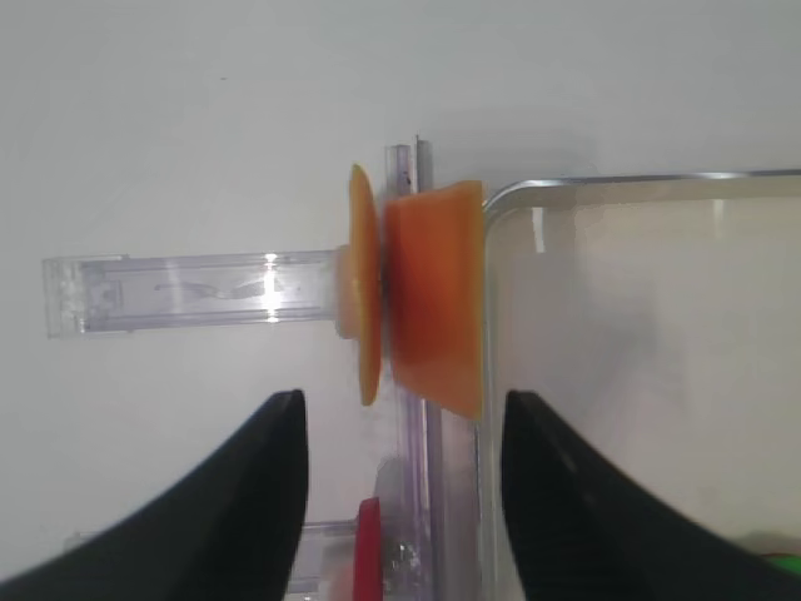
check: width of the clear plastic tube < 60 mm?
Yes.

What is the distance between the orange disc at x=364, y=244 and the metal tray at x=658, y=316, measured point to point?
Approximately 173 mm.

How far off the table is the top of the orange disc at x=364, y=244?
It reaches 99 mm.

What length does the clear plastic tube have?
It's 139 mm long.

